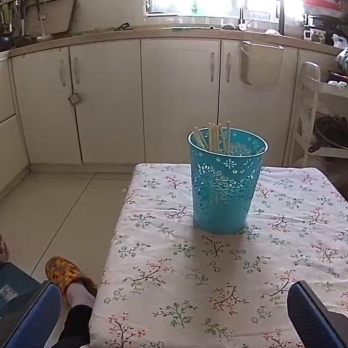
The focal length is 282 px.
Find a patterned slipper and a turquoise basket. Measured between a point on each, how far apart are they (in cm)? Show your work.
Patterned slipper: at (67, 273), depth ≈ 82.2 cm
Turquoise basket: at (227, 182), depth ≈ 43.6 cm
Gap across the image ≈ 48.6 cm
Depth gap = 82.2 - 43.6 = 38.6 cm
Straight-line distance = √(gap across the image² + depth gap²) = √(48.6² + 38.6²) = 62.1 cm
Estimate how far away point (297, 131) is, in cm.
122.9
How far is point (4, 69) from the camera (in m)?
1.20
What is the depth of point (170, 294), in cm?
38.8
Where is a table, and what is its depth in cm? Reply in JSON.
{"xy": [335, 273], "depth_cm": 40.3}
